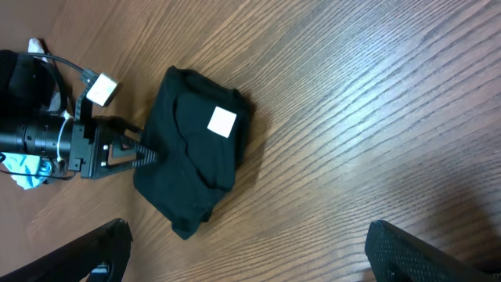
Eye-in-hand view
> In this image, how far are the gripper's fingertips from the black fabric located at [185, 183] (cm)? Tell me briefly.
About 29.6 cm.
